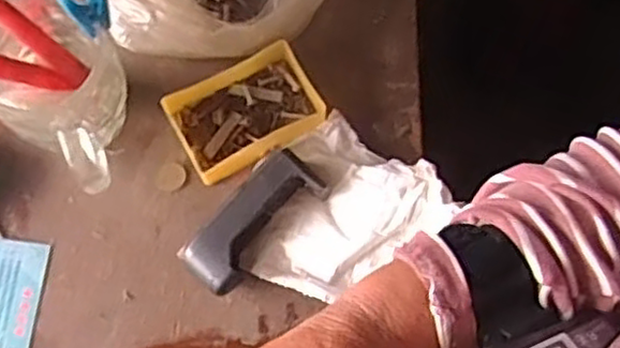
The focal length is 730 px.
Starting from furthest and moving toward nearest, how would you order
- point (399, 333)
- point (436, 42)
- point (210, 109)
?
1. point (436, 42)
2. point (210, 109)
3. point (399, 333)

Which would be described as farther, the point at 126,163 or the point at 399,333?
the point at 126,163

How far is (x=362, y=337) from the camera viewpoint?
303mm

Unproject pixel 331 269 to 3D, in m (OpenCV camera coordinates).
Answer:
(0.014, 0.060, 0.459)

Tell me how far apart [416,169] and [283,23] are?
0.133 m

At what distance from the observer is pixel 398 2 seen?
541 mm

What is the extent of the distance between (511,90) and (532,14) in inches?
6.05

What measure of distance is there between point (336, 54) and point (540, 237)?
0.783 ft

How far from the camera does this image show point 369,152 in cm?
49.2

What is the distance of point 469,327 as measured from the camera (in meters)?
0.316

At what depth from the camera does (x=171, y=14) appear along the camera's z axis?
48.7 centimetres

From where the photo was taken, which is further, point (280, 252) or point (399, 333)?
point (280, 252)

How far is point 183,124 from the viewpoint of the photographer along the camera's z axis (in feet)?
1.645

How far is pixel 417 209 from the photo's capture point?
0.466m

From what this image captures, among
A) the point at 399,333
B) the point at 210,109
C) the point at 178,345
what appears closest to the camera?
the point at 399,333

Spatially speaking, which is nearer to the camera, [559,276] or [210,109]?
[559,276]

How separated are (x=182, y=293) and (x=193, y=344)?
33 millimetres

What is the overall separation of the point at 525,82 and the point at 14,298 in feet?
3.050

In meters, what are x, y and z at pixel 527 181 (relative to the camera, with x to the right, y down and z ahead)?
(0.105, 0.004, 0.353)

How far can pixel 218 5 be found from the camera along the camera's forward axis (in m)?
0.528

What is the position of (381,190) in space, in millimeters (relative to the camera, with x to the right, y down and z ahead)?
(46, 10, 466)

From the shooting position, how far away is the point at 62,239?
480mm

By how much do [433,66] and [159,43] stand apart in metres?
0.756
